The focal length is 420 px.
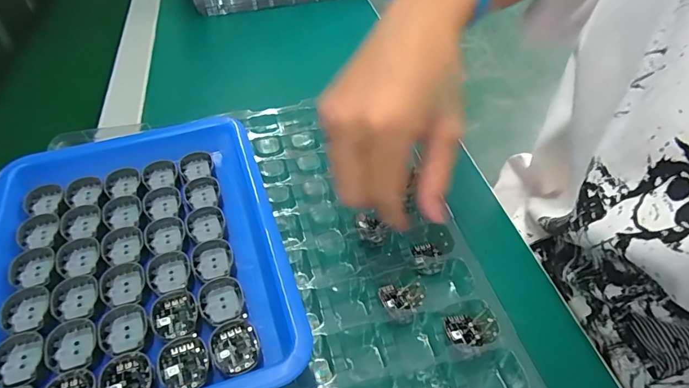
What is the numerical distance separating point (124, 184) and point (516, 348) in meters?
0.28

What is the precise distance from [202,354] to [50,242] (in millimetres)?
137

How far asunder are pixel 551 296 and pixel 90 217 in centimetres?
32.7

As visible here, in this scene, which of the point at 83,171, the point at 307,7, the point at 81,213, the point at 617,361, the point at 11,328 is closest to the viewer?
the point at 11,328

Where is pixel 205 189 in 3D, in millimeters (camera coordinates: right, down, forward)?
(-101, -3, 302)

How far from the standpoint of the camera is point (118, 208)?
28.7cm

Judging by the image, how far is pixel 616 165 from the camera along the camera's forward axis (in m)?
0.22

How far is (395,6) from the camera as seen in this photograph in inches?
10.11

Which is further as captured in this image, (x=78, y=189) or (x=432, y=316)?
(x=78, y=189)

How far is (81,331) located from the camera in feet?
0.75

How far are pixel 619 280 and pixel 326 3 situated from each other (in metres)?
0.54

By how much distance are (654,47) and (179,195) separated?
29.6cm

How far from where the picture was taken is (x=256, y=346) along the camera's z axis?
226mm

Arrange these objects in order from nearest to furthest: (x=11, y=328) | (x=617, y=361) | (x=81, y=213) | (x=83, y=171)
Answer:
(x=11, y=328) → (x=617, y=361) → (x=81, y=213) → (x=83, y=171)

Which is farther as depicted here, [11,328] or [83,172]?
[83,172]

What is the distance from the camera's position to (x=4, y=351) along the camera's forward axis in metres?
0.22

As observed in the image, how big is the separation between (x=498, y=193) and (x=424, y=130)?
0.24 meters

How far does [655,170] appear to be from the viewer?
206 millimetres

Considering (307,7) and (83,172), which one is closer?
(83,172)

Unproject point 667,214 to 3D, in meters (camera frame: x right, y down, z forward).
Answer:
(0.148, 0.010, 0.198)

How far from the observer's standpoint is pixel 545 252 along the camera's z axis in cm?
33.6

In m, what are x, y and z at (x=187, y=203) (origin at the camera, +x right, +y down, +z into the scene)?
(-0.111, 0.007, 0.294)

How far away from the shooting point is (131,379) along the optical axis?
20.9 cm
